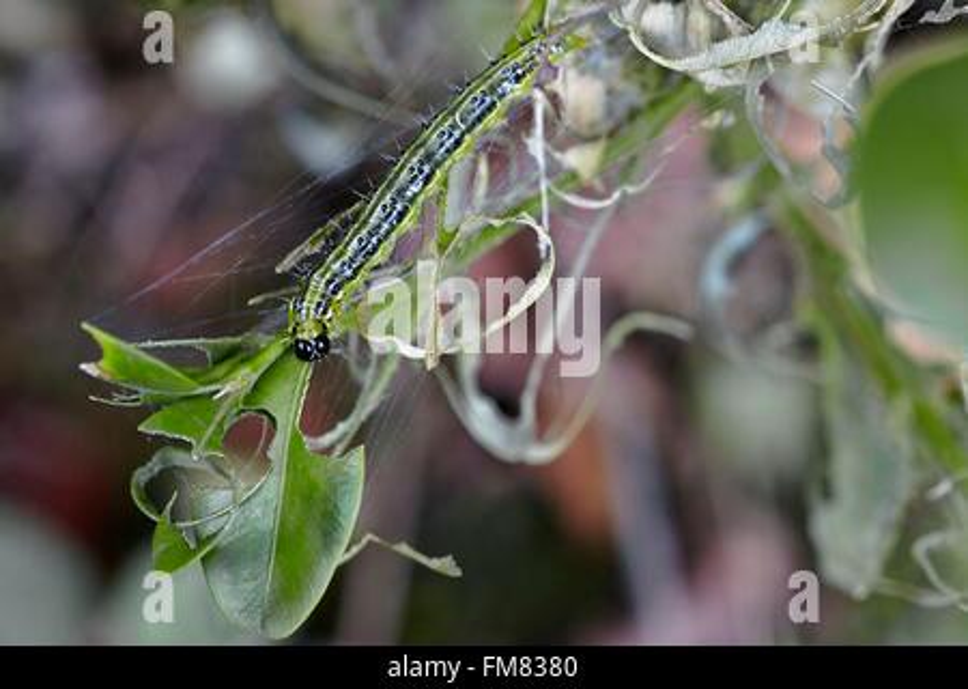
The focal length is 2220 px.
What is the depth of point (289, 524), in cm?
18.1
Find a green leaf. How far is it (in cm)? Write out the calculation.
Position in the image: (287, 519)
Edge pixels: (267, 636), (310, 369)
Size in pixels = sqrt((310 - 267)^2 + (636 - 369)^2) = 270 px
Actual size: about 2.2 cm
Depth = focal length * actual size / size in pixels = 2220 * 2.2 / 270 = 18.1 cm
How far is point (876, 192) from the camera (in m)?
0.216
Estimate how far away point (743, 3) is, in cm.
19.0
